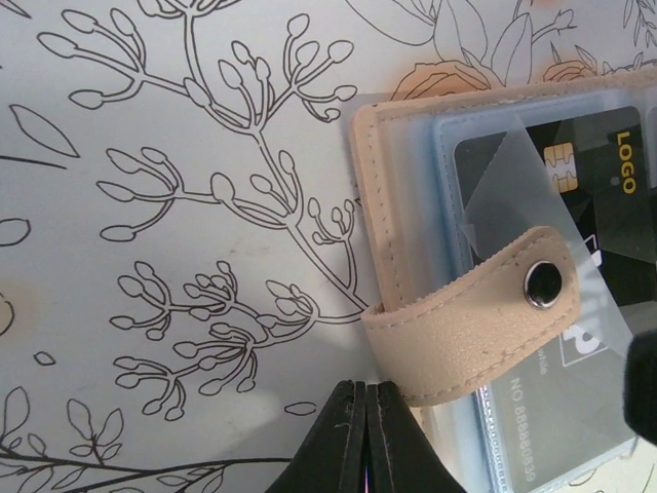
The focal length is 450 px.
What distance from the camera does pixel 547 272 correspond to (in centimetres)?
8.5

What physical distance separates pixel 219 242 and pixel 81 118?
0.101ft

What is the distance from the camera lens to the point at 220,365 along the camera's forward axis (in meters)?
0.088

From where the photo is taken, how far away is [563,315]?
0.089m

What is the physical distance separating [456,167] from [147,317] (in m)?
0.067

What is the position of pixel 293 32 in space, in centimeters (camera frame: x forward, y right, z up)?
(8.8, -0.7, 4.2)

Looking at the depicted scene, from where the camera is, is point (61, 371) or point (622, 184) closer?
point (61, 371)

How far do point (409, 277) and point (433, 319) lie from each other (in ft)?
0.043

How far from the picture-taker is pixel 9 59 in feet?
0.242

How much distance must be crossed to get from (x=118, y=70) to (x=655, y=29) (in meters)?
0.145

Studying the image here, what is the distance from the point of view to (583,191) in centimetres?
10.0

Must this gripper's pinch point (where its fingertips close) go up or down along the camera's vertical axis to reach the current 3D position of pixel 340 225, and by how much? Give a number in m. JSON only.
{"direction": "up", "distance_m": 0.039}

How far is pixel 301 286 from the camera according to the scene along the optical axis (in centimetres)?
9.2

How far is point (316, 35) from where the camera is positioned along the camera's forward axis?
0.090 meters

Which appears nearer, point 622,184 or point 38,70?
point 38,70

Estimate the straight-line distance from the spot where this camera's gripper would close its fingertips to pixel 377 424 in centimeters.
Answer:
2.2

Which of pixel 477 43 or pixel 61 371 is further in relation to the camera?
pixel 477 43

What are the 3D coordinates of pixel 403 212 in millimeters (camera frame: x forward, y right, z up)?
(93, 16, 7)

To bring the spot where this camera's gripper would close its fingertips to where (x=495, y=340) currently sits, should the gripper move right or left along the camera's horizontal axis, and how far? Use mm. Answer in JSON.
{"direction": "right", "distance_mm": 24}

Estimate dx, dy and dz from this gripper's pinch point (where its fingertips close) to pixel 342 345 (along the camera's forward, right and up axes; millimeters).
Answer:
(2, -5, 13)

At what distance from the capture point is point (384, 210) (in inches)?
3.66

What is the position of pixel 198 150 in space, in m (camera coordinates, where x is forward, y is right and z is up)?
(0.084, -0.024, 0.018)

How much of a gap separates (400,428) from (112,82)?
0.075 metres

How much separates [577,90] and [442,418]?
88mm

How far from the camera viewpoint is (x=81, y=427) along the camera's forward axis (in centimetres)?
8.1
